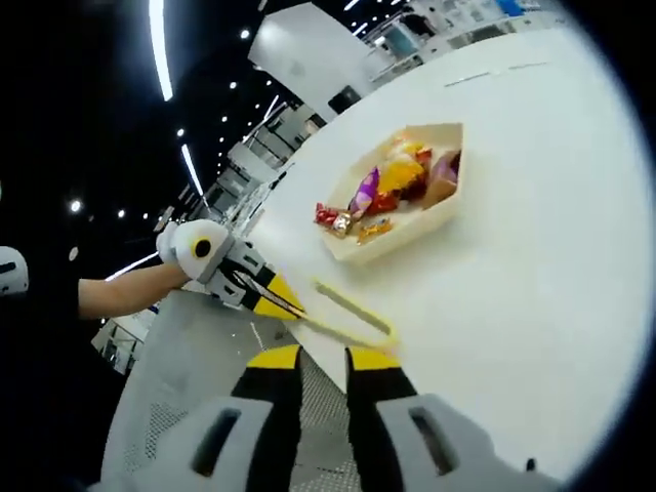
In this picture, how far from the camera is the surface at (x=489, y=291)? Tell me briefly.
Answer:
Maybe 10.3 centimeters.
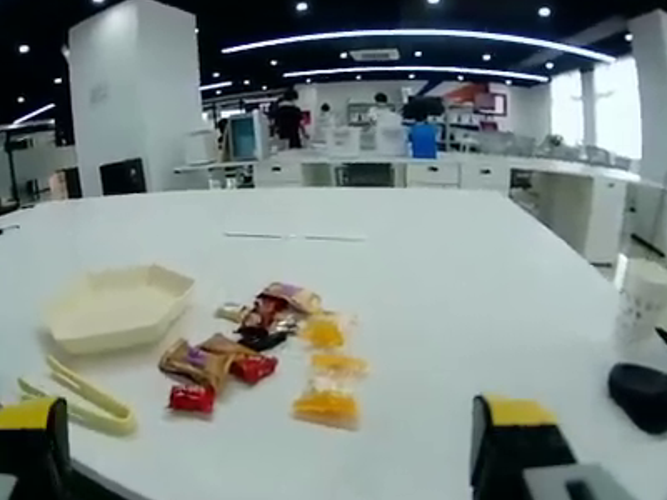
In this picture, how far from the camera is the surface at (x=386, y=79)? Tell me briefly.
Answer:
Maybe 559.1 centimeters.
